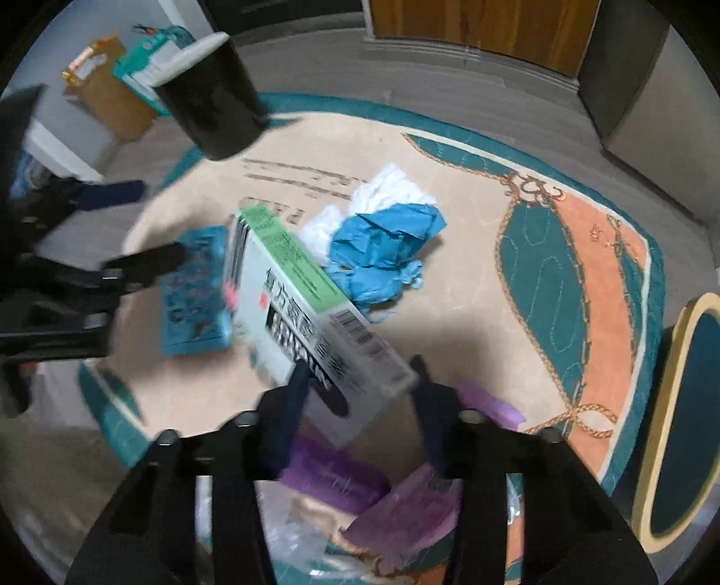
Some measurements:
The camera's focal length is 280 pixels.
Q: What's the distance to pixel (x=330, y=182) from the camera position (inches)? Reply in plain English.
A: The distance between the lens and pixel (x=330, y=182) is 7.9 inches.
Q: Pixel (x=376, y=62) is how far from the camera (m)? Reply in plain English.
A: Seen from the camera, pixel (x=376, y=62) lies at a depth of 0.599 metres.
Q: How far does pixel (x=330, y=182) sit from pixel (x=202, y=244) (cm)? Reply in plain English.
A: The vector from pixel (x=202, y=244) to pixel (x=330, y=182) has a length of 11.2 centimetres.
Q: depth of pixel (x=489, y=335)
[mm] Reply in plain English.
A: Pixel (x=489, y=335) lies at roughly 156 millimetres from the camera.
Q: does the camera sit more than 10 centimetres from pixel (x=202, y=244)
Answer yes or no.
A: Yes
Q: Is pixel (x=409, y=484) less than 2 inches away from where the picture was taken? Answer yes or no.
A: No
